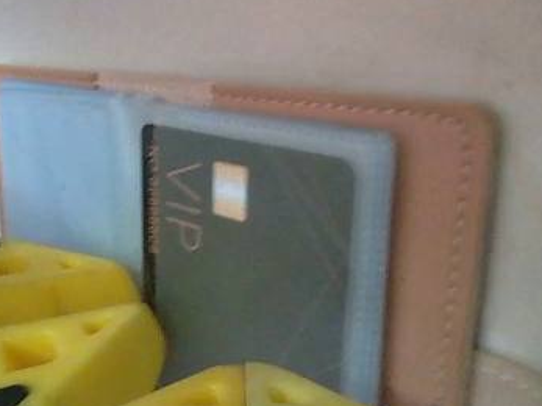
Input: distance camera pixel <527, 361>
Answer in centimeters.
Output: approximately 10.3cm
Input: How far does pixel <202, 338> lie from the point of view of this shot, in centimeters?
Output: approximately 14.2cm
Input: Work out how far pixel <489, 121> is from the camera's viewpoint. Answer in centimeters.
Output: approximately 9.8cm
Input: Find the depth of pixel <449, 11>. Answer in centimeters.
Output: approximately 9.9cm
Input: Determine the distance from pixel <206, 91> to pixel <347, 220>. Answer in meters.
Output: approximately 0.046m
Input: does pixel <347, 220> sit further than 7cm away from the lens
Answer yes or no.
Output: yes
